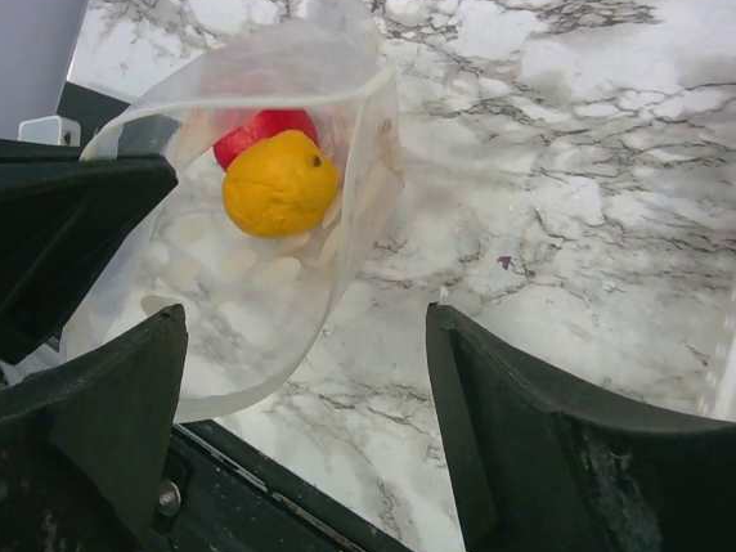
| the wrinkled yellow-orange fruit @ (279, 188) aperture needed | 7.0 centimetres. |
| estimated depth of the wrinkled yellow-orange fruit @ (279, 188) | 29.9 centimetres. |
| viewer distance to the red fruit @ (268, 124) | 34.1 centimetres. |
